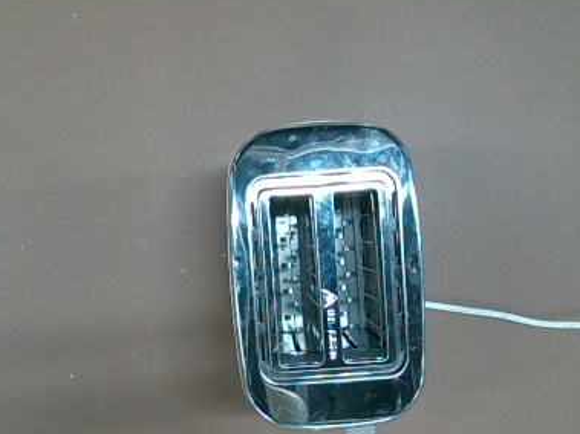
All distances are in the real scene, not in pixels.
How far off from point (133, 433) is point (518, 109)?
554 mm

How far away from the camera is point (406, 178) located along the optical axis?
478 mm

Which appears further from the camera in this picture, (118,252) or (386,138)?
(118,252)

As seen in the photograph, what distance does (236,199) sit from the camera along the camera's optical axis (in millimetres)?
470

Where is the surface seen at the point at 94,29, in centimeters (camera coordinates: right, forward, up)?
(-21.5, 65.0, 20.5)

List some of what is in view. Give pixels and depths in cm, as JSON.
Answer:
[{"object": "toaster", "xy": [326, 274], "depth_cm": 47.4}]

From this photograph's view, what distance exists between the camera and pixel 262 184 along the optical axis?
1.540ft

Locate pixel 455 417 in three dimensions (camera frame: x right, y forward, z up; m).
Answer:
(0.183, 0.653, -0.223)

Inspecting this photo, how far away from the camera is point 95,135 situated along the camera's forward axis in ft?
2.120

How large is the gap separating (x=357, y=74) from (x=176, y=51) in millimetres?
199

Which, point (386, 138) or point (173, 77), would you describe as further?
point (173, 77)

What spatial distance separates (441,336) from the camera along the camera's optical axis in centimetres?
65.4

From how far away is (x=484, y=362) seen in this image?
2.151 feet

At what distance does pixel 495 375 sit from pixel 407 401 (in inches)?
8.93

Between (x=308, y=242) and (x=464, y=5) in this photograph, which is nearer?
(x=308, y=242)

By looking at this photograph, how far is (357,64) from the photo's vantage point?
660 millimetres

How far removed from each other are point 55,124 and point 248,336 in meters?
0.347

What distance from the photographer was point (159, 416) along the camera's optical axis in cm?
64.0
